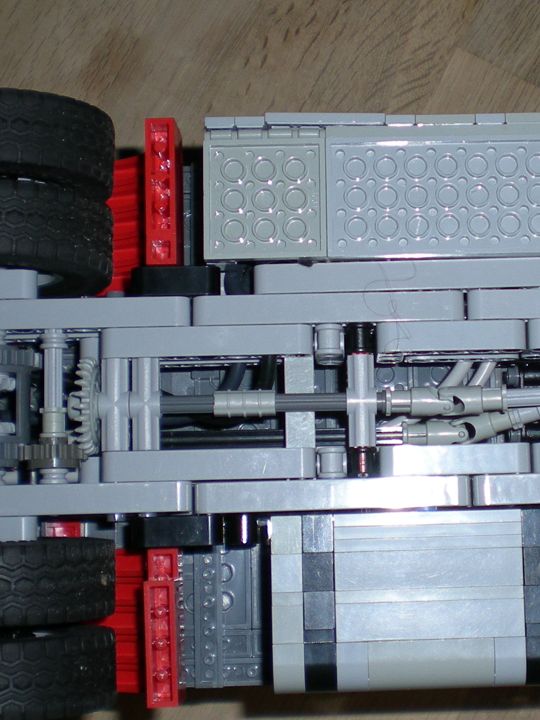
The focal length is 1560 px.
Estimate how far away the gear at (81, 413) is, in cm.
40.7
